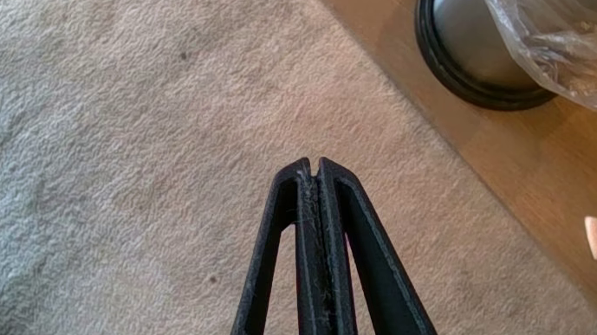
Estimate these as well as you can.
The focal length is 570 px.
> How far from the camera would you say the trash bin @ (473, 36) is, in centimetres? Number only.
70.4
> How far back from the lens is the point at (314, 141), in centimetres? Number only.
72.7
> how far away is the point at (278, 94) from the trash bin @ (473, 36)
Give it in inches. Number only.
9.6
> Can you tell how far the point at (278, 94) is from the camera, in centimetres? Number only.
73.6
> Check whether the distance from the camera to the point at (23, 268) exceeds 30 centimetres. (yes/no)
yes
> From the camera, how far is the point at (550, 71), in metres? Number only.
0.540
